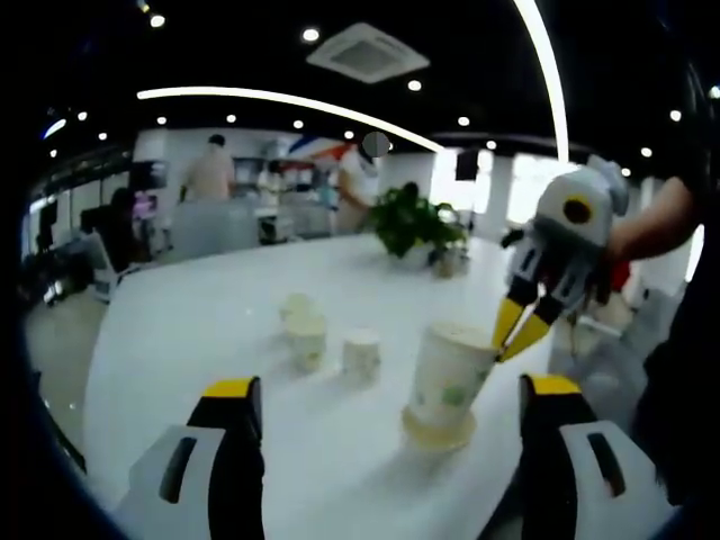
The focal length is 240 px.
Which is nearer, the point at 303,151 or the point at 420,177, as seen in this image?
the point at 303,151

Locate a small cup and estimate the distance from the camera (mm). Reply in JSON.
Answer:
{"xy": [362, 357], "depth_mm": 317}

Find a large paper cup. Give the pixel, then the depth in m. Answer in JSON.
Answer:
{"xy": [448, 388], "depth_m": 0.159}

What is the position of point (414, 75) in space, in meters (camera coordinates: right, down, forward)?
(0.430, -2.960, 2.594)

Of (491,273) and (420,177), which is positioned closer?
(491,273)

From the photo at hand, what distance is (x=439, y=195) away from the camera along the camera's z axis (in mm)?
5679

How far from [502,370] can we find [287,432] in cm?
37.6

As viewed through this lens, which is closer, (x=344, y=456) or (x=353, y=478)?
(x=353, y=478)

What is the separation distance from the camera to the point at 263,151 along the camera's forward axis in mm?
4151

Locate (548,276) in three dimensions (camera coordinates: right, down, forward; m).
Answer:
(0.154, -0.001, 0.190)

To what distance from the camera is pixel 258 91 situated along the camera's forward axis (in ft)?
7.308

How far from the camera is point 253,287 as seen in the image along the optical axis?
632mm

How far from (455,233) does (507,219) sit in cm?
478.5

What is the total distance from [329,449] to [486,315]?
522mm

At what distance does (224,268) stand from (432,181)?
585.3 centimetres

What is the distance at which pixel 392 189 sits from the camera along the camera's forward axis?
0.917 metres

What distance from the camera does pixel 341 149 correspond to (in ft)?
18.083

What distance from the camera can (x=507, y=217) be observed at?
4.765 m

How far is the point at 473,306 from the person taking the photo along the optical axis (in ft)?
2.155
